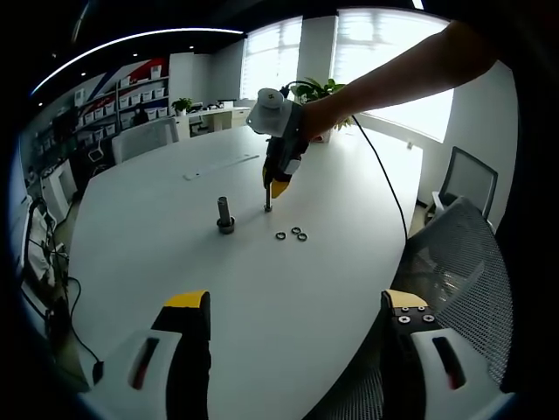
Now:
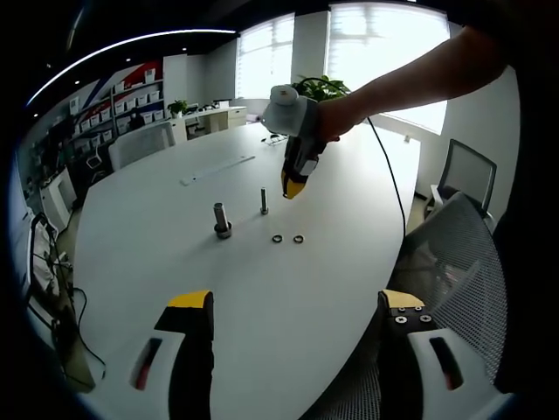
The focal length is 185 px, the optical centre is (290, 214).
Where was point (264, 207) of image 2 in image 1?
[267, 205]
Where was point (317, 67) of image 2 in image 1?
[323, 71]
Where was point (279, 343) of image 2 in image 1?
[280, 342]
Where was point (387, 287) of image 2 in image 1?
[390, 287]
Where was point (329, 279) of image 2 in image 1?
[333, 278]
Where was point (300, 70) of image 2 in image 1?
[305, 73]
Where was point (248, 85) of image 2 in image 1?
[253, 86]
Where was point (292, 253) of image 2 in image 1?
[295, 251]
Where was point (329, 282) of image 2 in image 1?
[332, 281]
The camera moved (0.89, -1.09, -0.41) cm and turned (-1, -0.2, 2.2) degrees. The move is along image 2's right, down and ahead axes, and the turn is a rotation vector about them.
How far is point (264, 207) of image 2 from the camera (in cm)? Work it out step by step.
Same point in image 1: (267, 205)
Lens distortion: small
Corrected for the turn = (267, 205) rotated by (1, 0.2, -2.2) degrees = (267, 203)
Shift in y = 203 − 207 = -4 px, too small to triangulate
Depth ≈ 40.2 cm
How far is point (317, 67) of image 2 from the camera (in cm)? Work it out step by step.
Same point in image 1: (323, 71)
Lens distortion: too large to triangulate
Depth ≈ 224.0 cm
